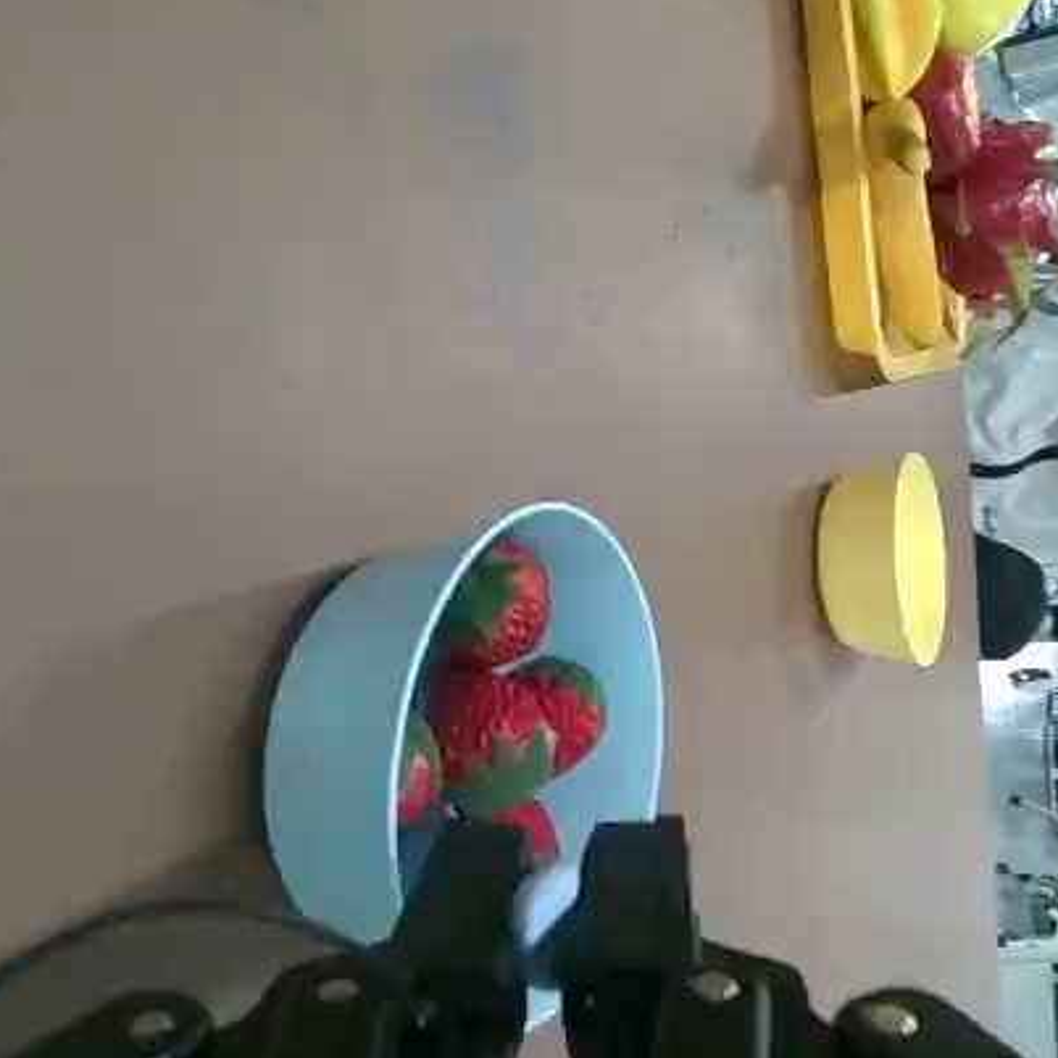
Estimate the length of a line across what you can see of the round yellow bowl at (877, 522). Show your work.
Physical size ≈ 10.0 cm
Opposite edges: (881, 469), (881, 656)
Size in the image = 656 - 469 = 187 px
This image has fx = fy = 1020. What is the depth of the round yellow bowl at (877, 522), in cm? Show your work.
Distance = focal length · physical size / size in the image = 1020 · 10.0 / 187 = 54.5 cm
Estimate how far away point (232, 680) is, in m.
0.218
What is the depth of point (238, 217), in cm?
22.4
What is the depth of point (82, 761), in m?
0.188
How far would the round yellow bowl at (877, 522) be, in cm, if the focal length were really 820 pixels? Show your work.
Distance = focal length · physical size / size in the image = 820 · 10.0 / 187 = 43.9 cm
